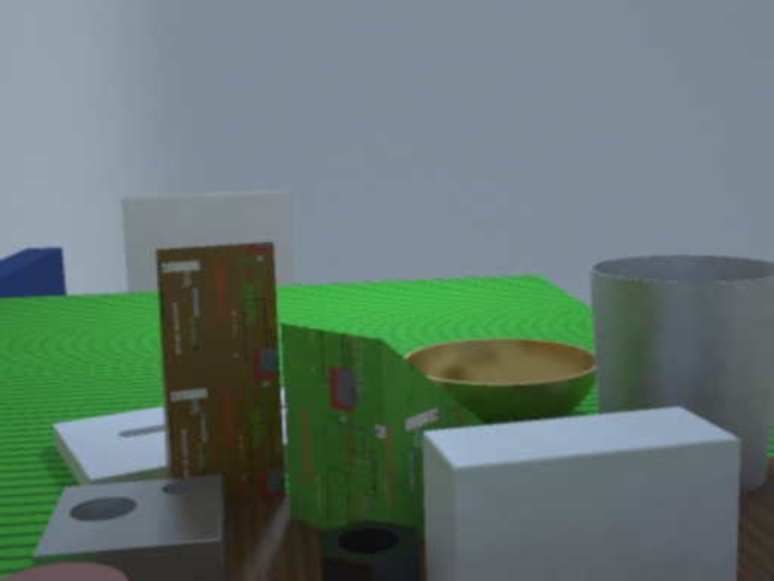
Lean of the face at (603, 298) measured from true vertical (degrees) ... 3 degrees
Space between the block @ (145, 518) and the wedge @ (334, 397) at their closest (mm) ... 31 mm
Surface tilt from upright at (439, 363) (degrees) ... 24 degrees
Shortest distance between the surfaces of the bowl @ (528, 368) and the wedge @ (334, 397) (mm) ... 26 mm
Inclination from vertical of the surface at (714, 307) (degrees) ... 2 degrees
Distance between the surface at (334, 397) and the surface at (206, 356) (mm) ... 76 mm
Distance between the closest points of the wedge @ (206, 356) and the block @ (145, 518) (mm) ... 7 mm
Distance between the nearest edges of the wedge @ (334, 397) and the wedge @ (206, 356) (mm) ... 22 mm
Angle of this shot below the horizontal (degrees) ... 9 degrees
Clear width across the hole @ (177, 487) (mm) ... 15 mm
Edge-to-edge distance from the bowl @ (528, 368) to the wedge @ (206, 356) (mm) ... 107 mm
